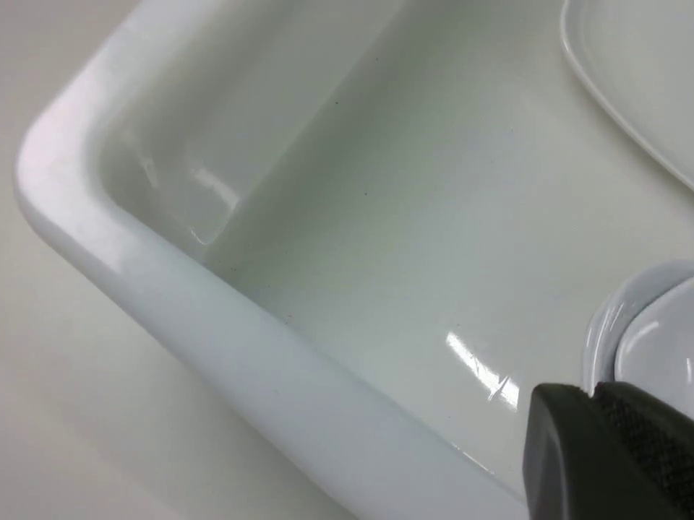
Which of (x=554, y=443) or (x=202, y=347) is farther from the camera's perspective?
(x=202, y=347)

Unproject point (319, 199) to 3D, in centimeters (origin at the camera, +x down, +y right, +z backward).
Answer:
(-3.1, -1.4, -33.4)

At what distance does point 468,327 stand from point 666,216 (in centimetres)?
12.9

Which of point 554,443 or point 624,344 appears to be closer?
point 554,443

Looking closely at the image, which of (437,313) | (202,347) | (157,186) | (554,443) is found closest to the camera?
(554,443)

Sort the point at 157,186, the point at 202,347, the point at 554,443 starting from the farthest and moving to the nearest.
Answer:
the point at 157,186
the point at 202,347
the point at 554,443

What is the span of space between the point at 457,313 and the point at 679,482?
24.0 centimetres

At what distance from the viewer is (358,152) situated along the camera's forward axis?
34.4 centimetres

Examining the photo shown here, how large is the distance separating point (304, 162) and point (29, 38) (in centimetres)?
16.2

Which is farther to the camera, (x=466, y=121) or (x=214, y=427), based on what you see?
(x=466, y=121)

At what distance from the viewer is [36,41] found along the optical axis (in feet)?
1.137

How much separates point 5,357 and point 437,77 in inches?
10.29

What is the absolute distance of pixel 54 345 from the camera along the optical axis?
1.003 ft

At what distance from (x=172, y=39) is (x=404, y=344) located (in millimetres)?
176

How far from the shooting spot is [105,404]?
0.302m

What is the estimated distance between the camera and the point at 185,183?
30.3 centimetres

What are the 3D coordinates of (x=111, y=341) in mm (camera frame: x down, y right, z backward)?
(39, -112, -310)

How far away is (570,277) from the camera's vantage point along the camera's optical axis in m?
0.342

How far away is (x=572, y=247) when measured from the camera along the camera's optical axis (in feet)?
1.137

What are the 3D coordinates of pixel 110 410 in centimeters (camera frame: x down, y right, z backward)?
(7.0, -11.0, -30.1)

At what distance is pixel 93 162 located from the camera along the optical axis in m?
0.212

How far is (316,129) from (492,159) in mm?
96

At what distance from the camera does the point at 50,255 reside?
317 millimetres
